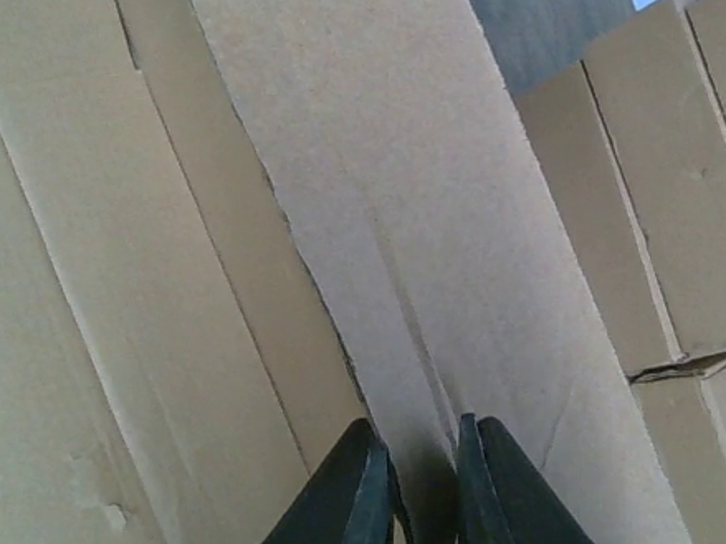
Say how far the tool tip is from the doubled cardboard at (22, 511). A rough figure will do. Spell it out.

Eighteen centimetres

